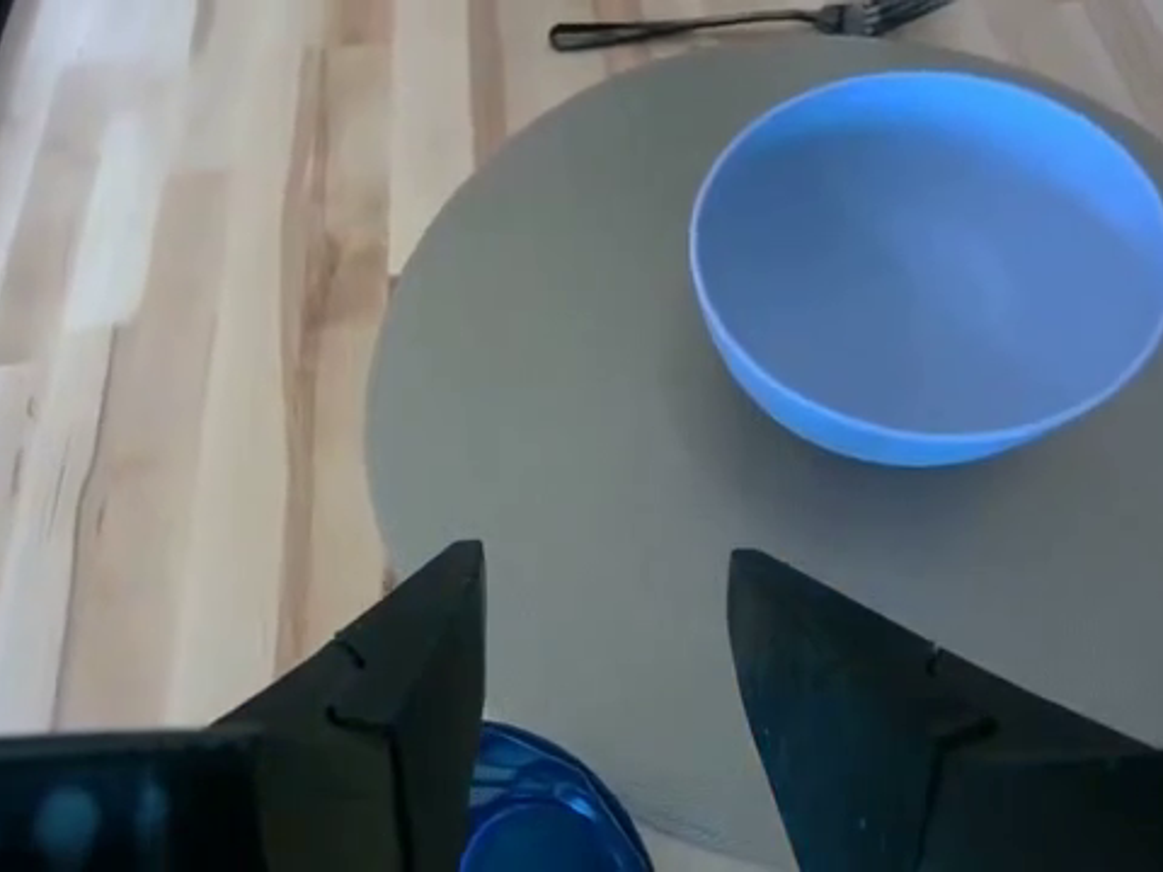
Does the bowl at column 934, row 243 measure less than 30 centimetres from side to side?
Yes
